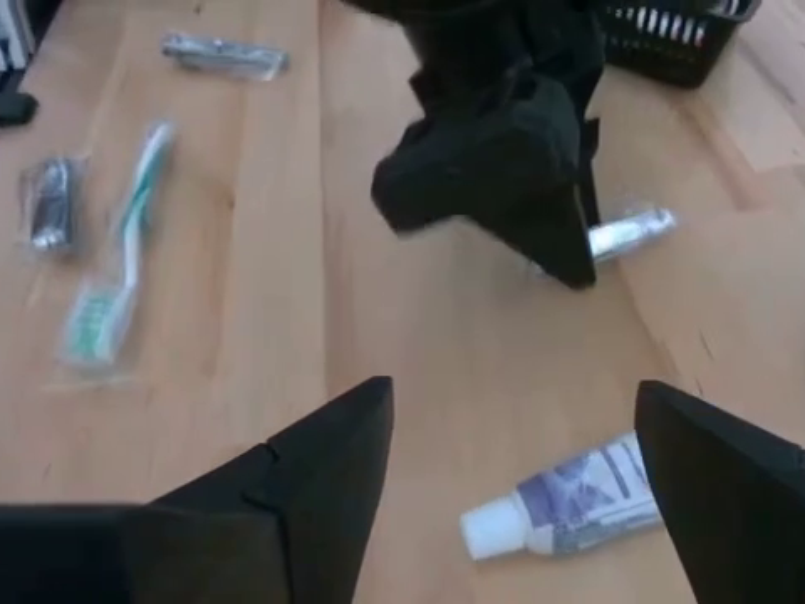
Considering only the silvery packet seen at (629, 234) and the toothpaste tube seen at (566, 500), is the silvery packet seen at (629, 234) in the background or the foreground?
the background

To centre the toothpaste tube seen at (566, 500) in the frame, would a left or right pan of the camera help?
right

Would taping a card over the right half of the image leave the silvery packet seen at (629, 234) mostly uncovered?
no

